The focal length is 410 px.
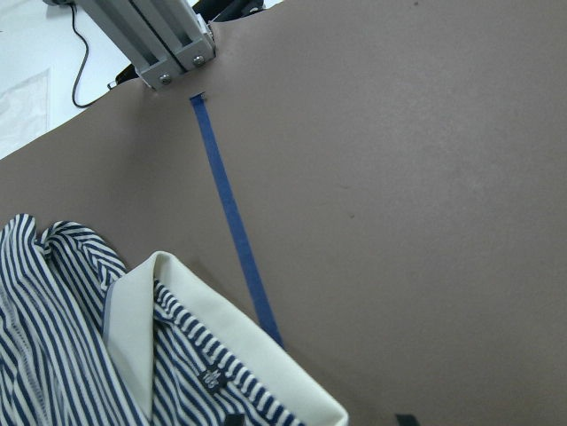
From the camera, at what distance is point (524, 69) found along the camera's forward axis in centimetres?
26.1

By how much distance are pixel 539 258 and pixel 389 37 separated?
187 millimetres

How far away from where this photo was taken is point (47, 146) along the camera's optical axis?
0.38 m

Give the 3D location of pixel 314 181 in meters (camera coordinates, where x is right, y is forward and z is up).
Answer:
(0.021, 0.277, 0.020)

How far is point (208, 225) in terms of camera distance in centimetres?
29.2

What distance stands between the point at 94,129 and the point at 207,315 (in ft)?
0.73

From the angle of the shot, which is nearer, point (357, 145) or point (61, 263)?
point (357, 145)

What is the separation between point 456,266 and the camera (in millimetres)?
227

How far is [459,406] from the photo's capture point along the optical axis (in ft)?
0.66

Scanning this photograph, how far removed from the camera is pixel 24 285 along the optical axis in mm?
295

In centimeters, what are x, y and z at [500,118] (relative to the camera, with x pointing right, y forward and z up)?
(13.3, 25.3, 5.8)

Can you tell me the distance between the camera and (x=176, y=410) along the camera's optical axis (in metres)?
0.24

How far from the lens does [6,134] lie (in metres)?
0.59

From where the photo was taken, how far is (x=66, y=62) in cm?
61.9

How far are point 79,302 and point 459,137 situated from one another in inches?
11.24

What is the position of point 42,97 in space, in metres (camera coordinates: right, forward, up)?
(-0.356, 0.601, 0.168)

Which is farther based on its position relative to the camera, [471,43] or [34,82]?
[34,82]

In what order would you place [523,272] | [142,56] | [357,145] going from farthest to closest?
1. [142,56]
2. [357,145]
3. [523,272]

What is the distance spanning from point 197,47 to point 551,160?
0.27 meters

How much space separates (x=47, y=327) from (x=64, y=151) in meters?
0.17

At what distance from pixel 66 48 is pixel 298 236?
57.6cm

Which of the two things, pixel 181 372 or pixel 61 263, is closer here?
pixel 181 372

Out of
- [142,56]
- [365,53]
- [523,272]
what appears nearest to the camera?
[523,272]
